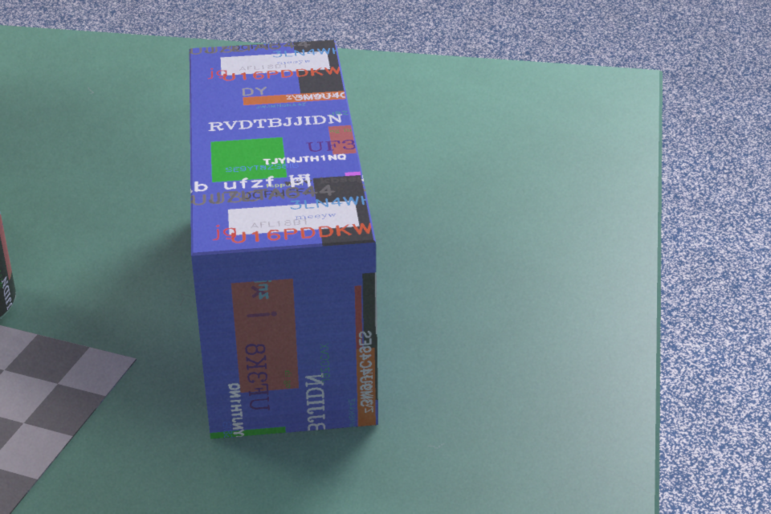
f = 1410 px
Operator: Can you tell if the box near [280, 242] is closer to the camera than the spot at [210, 41]?
Options: Yes | No
Robot: Yes
Operator: Find the distance between the spot at [402, 187] and the camera.
Options: 0.365 m | 0.725 m
Robot: 0.725 m
Operator: I'd like to know how much farther the spot at [663, 512] is than the spot at [637, 485] from where the camera is.
Options: 1.877 m | 0.893 m
Robot: 0.893 m
Operator: Give the depth of the spot at [258, 224] relative to the camera.
Options: 0.940 m | 1.662 m | 0.532 m
Robot: 0.532 m
Operator: Estimate the distance that separates the box near [280, 242] and the spot at [210, 41].
Options: 0.371 m | 0.742 m
Robot: 0.371 m
Operator: From the camera, how far is the spot at [385, 229]?
Options: 1.239 m | 0.694 m
Robot: 0.694 m
Operator: how far away is the spot at [402, 187] from the spot at [637, 485]
Options: 0.628 m | 0.235 m | 0.384 m | 1.027 m
Robot: 0.235 m
